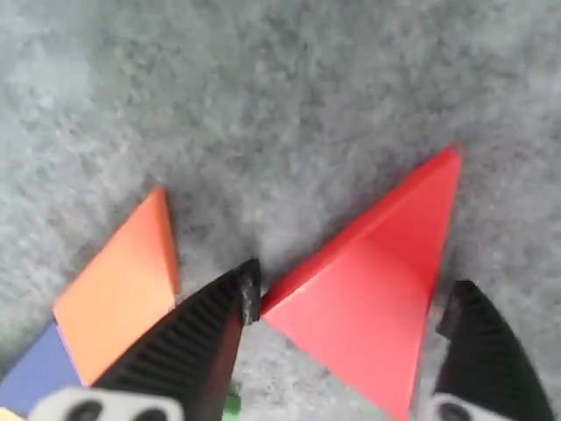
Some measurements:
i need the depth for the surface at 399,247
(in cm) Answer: Approximately 10.4 centimeters.
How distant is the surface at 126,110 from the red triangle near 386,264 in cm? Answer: About 7.6 centimeters.
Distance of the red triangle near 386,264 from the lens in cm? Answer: Roughly 10.7 centimeters from the viewpoint.
